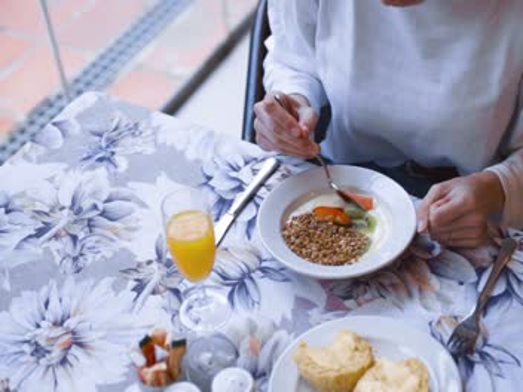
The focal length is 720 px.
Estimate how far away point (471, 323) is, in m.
0.943
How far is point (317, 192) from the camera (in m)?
1.116
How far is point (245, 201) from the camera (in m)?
1.137
